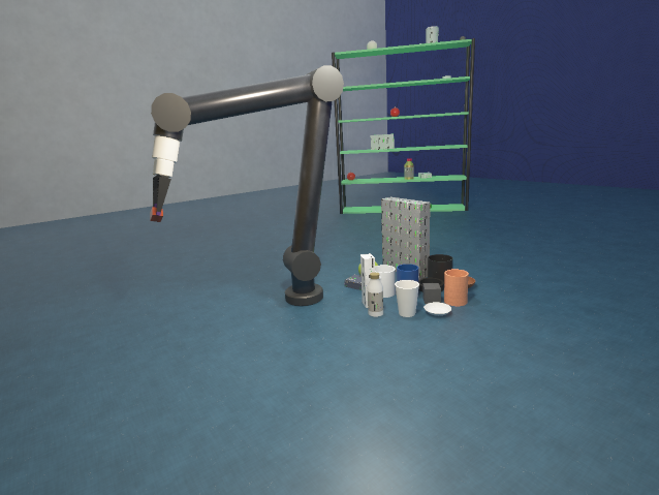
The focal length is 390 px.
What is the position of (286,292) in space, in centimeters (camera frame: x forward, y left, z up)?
(137.3, 14.9, -15.9)

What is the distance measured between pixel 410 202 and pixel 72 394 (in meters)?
1.188

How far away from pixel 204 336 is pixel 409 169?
1912 mm

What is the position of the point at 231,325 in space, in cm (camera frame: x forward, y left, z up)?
(124.1, 30.8, -24.4)

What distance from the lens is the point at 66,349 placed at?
3.780ft

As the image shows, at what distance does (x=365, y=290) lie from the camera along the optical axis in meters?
1.286

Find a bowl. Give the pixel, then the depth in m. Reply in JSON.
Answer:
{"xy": [437, 308], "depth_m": 1.255}

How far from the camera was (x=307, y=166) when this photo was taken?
1.261 metres

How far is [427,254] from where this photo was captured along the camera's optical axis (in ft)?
4.931

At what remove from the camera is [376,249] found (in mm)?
1917

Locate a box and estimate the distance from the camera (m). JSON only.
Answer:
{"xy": [405, 233], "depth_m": 1.515}

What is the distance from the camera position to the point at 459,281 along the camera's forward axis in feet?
4.092

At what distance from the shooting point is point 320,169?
1273 millimetres

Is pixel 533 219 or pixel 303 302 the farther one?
pixel 533 219

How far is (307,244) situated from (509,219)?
1538 mm

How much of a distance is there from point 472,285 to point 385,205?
45.3 cm

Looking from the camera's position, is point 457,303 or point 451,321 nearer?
point 451,321

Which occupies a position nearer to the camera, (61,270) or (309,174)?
(309,174)

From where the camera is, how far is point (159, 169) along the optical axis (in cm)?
111.2

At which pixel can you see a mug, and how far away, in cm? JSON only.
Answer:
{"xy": [439, 267], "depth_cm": 143.4}
